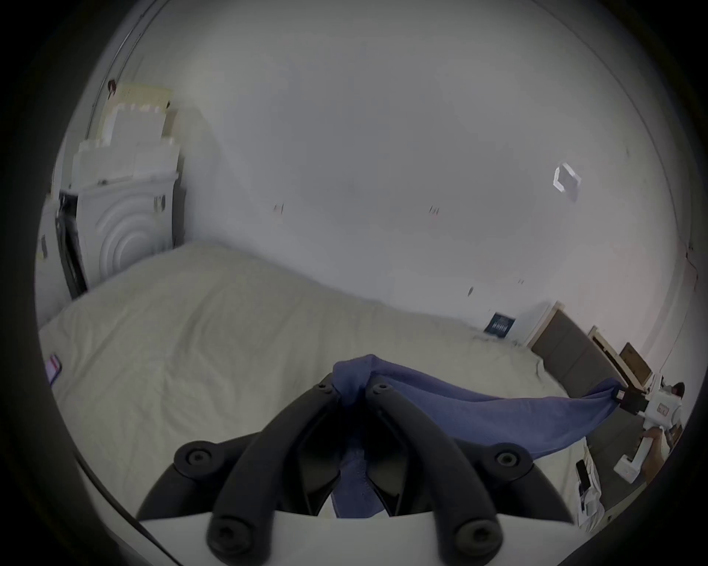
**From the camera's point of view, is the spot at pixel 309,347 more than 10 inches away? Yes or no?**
Yes.

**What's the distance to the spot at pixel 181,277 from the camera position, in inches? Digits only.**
22.4

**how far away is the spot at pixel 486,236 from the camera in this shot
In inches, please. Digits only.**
32.4

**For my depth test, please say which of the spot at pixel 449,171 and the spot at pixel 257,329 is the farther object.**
spot at pixel 449,171

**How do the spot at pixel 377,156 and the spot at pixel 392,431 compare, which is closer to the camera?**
spot at pixel 392,431

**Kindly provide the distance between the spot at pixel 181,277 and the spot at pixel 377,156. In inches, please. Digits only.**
33.8

